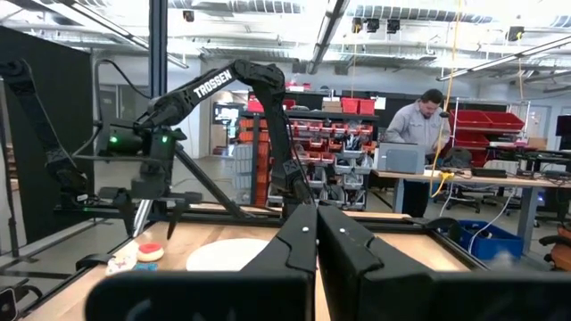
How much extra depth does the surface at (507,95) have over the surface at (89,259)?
4.36 m

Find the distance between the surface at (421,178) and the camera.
2.07 m

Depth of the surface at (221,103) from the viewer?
4.61 m

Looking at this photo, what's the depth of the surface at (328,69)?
4.92 m

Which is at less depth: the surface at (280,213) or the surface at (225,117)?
the surface at (280,213)

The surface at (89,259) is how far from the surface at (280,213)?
0.46 m

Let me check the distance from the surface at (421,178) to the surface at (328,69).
3.33 m

